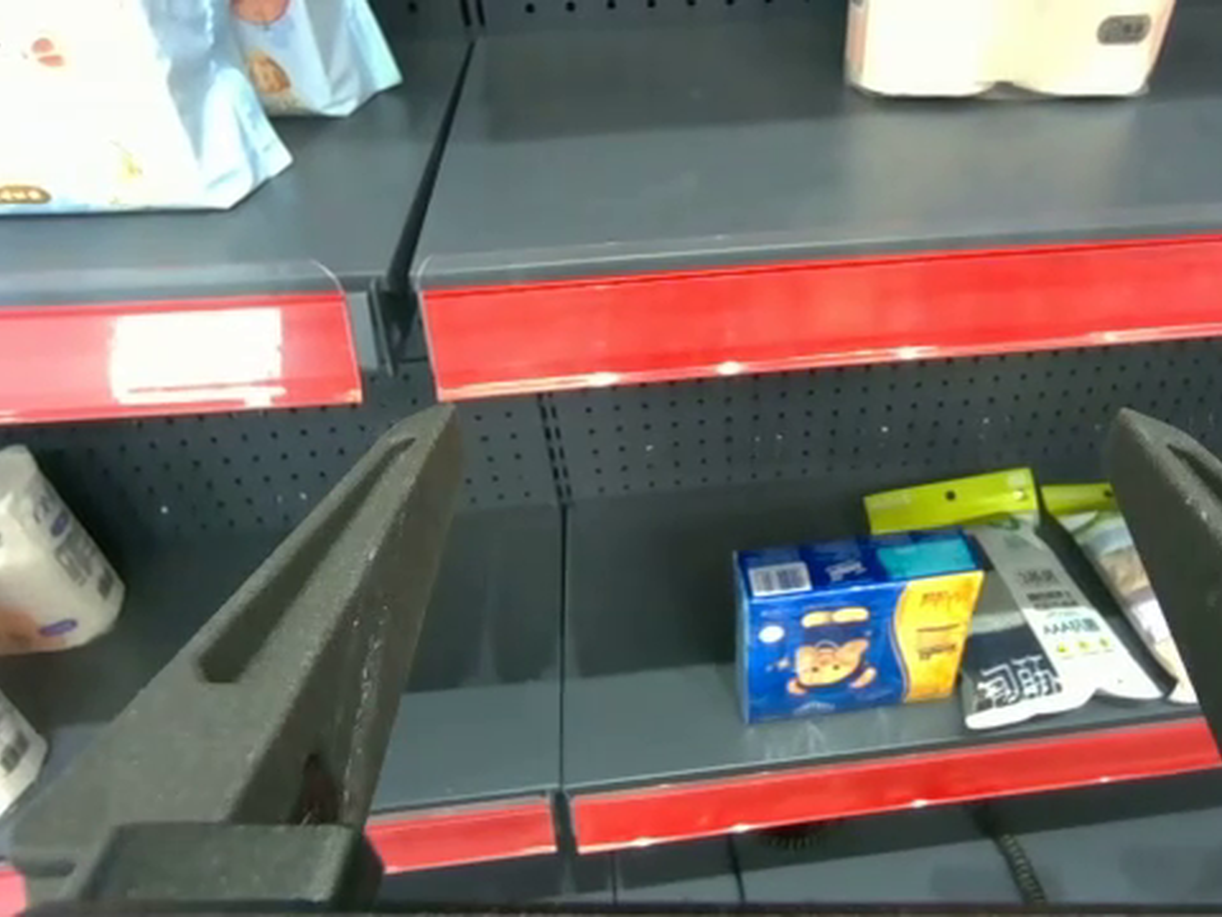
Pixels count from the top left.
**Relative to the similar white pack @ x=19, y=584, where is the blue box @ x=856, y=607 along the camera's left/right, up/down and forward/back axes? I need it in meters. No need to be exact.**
right by 0.63, down by 0.01, back by 0.07

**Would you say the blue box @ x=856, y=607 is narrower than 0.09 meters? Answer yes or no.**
no

